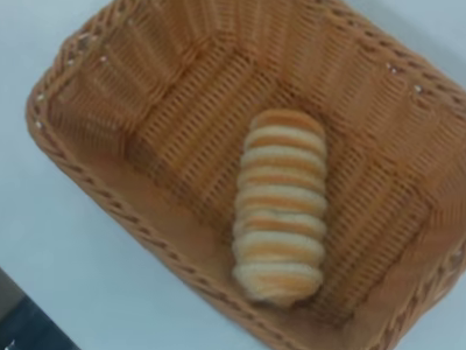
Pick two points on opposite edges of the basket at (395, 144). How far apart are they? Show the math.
True size ≈ 20.4 cm
Edge pixels: (172, 271), (373, 24)
Size in the image = sqrt((373 - 172)^2 + (271 - 24)^2) = 318 px
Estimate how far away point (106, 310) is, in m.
0.55
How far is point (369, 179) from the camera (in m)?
0.53
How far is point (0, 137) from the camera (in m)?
0.58
